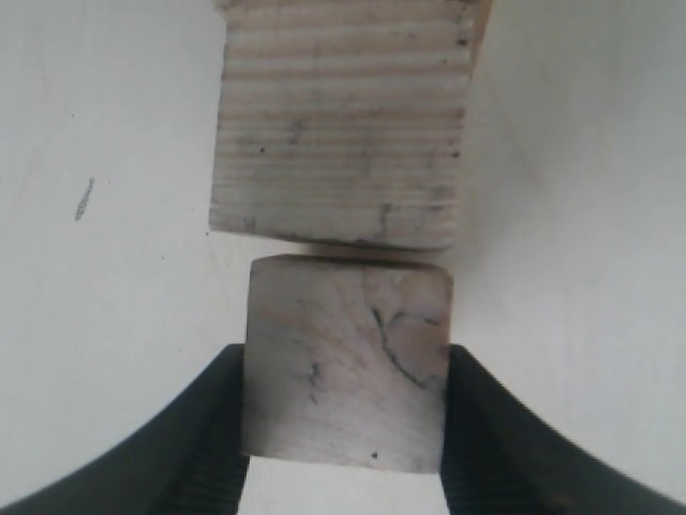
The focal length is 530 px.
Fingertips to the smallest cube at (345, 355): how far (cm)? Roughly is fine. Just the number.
3
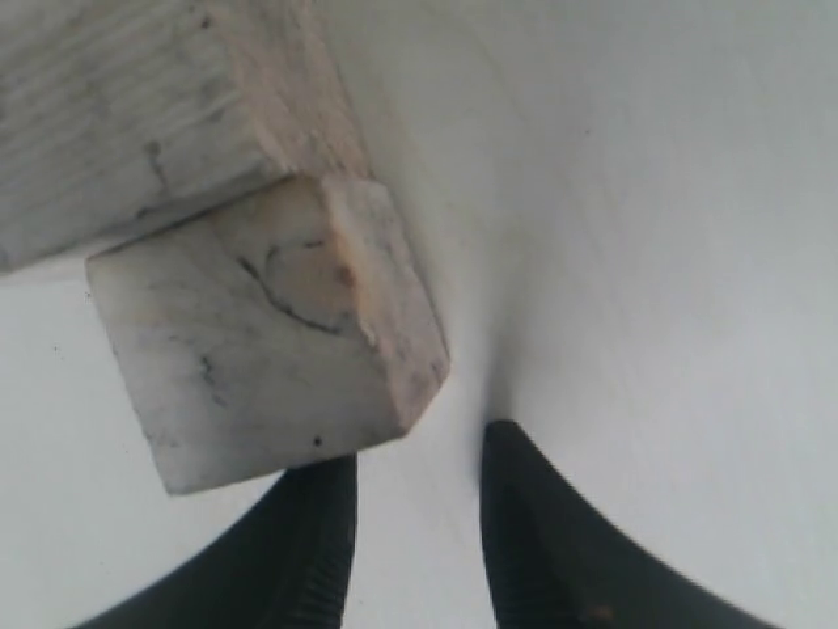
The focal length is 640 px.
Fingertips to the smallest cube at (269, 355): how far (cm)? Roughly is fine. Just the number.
5
